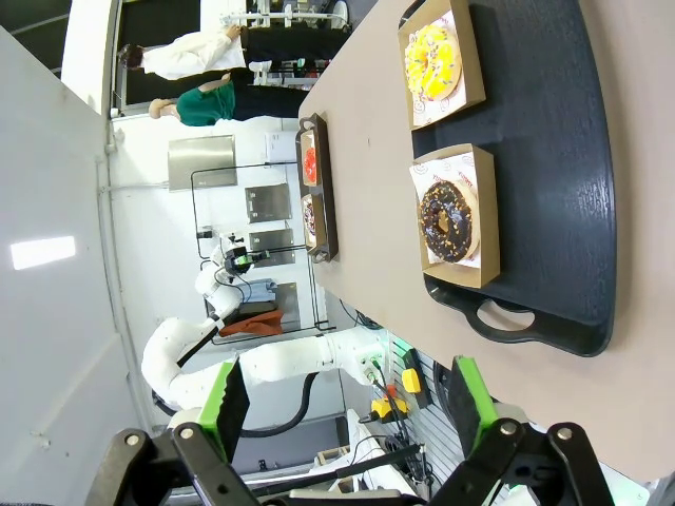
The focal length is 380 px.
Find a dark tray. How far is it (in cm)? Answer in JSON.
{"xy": [540, 121], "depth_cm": 29.0}
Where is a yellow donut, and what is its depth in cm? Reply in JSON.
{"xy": [432, 52], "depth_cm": 37.6}
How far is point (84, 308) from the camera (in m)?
2.99
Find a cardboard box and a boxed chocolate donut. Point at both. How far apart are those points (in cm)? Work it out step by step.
Cardboard box: pixel (469, 92), depth ≈ 34.2 cm
Boxed chocolate donut: pixel (454, 178), depth ≈ 38.1 cm
Difference in the image plane ≈ 8.3 cm
Depth difference = 38.1 - 34.2 = 3.9 cm
Total distance = sqrt(difference in the image plane^2 + depth difference^2) = sqrt(8.3^2 + 3.9^2) = 9.2 cm
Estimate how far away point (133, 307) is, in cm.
401.3
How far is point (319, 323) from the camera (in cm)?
449.8
